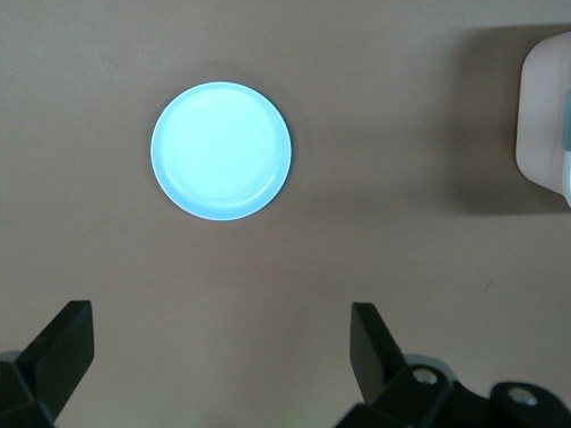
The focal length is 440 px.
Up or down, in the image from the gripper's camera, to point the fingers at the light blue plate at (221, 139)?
up
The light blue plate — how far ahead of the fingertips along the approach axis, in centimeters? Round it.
44 cm
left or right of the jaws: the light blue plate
left
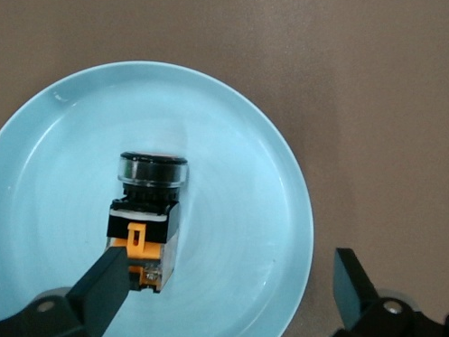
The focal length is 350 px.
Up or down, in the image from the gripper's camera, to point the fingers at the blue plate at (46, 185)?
up
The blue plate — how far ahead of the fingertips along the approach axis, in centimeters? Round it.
4 cm
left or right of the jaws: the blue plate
left
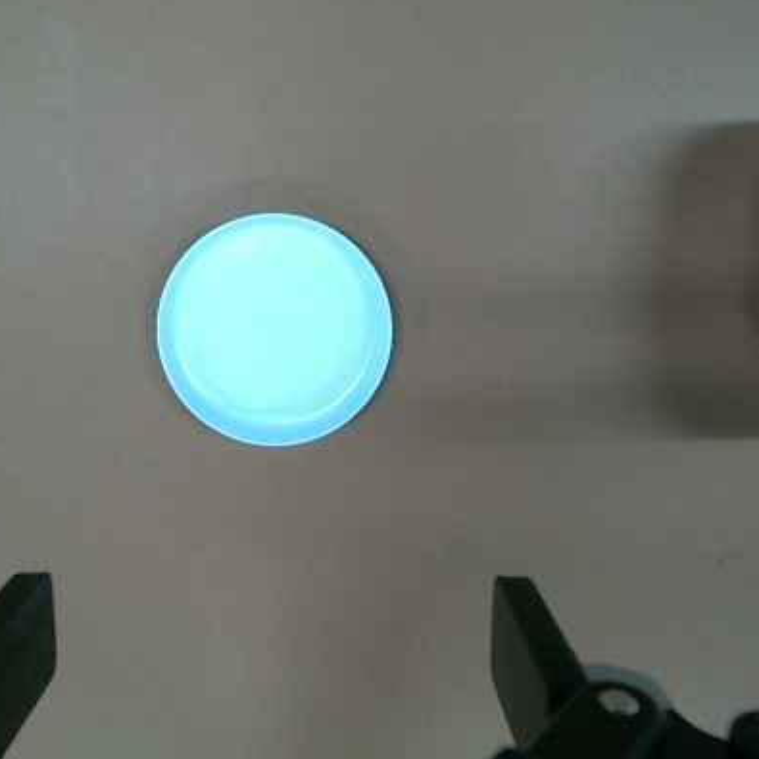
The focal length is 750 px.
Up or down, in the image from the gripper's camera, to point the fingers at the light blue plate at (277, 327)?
up
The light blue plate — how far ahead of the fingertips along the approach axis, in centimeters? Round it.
44 cm
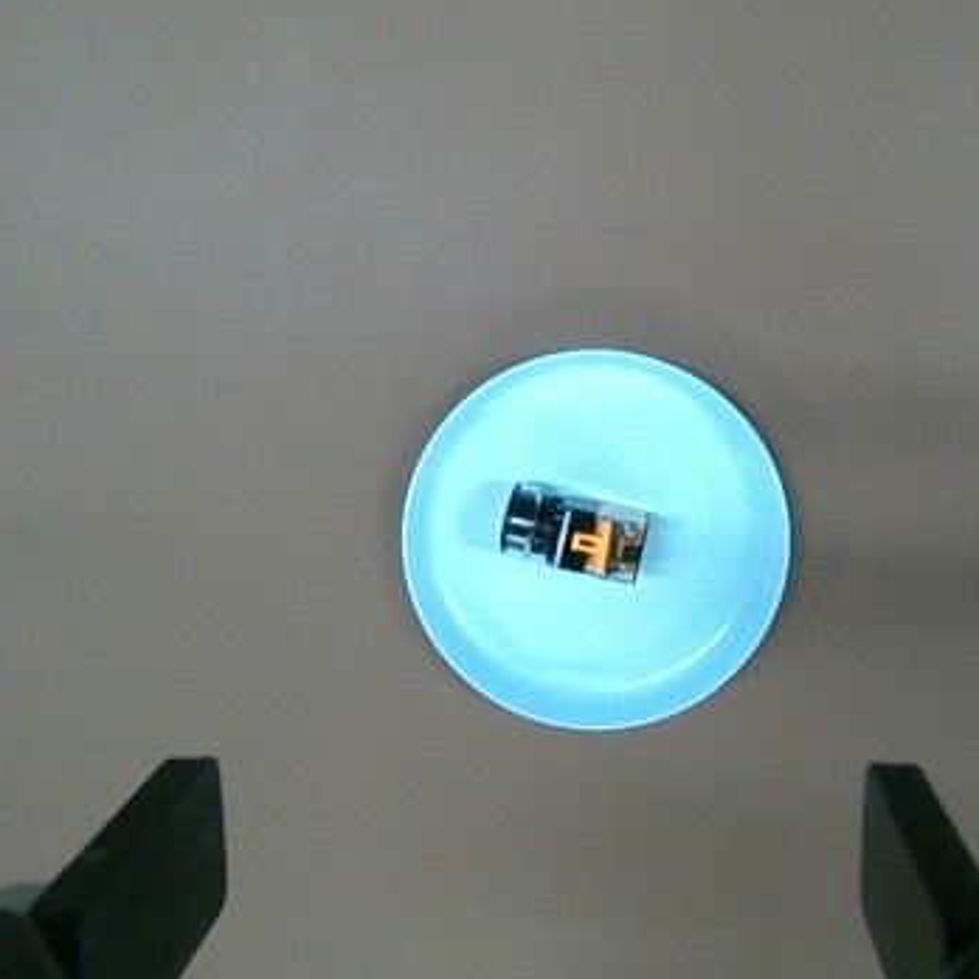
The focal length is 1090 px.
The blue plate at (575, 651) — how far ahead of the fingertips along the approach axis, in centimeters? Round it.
37 cm
